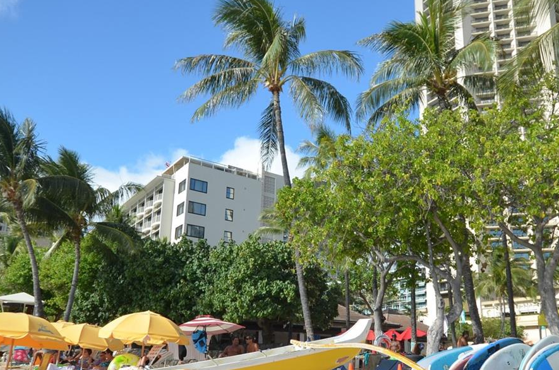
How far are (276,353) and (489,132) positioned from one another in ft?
28.4

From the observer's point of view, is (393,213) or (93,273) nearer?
(393,213)

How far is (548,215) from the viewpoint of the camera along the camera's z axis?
1259 cm

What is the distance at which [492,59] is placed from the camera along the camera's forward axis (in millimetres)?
16056

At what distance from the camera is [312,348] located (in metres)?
9.69

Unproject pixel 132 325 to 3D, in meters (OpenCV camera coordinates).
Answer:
(-3.42, 3.30, 11.80)

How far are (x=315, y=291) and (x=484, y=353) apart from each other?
14698mm

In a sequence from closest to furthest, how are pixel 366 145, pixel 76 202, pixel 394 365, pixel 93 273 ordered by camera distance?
pixel 394 365
pixel 366 145
pixel 76 202
pixel 93 273

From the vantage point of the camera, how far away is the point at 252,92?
18194mm

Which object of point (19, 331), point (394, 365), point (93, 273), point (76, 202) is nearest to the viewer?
point (19, 331)

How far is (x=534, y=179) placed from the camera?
39.3ft

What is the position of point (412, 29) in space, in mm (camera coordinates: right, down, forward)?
(4251, -4867, 16871)

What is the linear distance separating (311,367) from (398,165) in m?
6.44

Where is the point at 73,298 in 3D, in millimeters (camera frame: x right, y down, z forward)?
(-9934, 5511, 24582)

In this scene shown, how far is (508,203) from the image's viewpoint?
13139 mm

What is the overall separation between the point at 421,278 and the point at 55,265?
1960 centimetres

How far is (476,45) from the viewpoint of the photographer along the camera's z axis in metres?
15.9

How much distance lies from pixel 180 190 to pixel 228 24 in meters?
34.2

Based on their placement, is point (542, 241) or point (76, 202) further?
point (76, 202)

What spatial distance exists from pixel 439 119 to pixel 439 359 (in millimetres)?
6868

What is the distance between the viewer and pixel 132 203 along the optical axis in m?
65.0

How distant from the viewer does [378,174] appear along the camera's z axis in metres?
14.2
